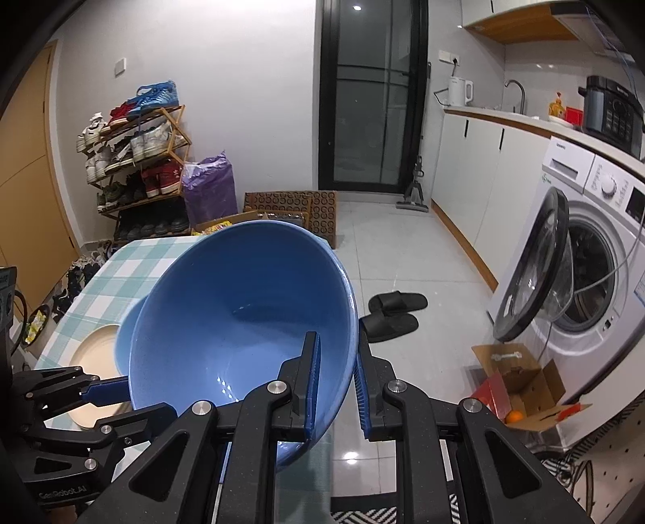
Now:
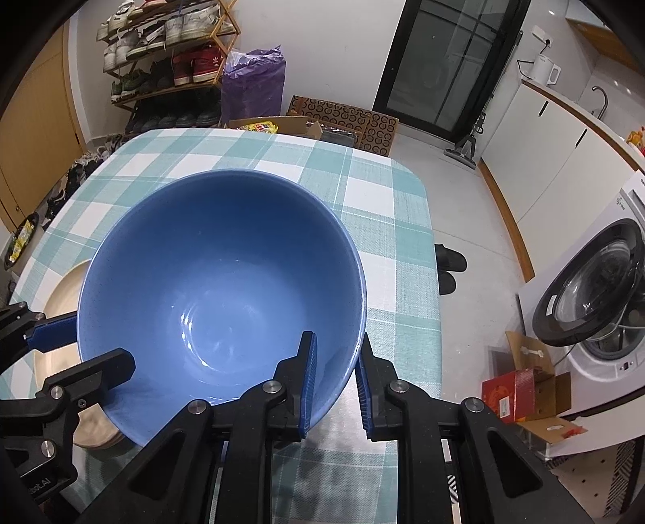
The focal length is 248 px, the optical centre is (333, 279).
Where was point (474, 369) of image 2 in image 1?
[452, 390]
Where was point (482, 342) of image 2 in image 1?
[457, 364]
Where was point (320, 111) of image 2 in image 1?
[269, 202]
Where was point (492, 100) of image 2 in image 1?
[423, 141]
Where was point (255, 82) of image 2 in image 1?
[209, 189]
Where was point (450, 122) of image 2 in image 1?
[395, 175]
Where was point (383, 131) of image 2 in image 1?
[326, 206]
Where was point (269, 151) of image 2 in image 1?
hidden
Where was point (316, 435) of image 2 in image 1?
hidden
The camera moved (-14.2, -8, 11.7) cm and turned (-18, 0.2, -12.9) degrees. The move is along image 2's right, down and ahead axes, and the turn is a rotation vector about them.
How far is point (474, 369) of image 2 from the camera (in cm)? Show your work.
In image 1: (452, 390)
Lens distortion: too large to triangulate
Estimated depth: about 71.6 cm
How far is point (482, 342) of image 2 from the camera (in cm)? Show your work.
In image 1: (457, 364)
Lens distortion: too large to triangulate
Estimated depth: about 77.6 cm
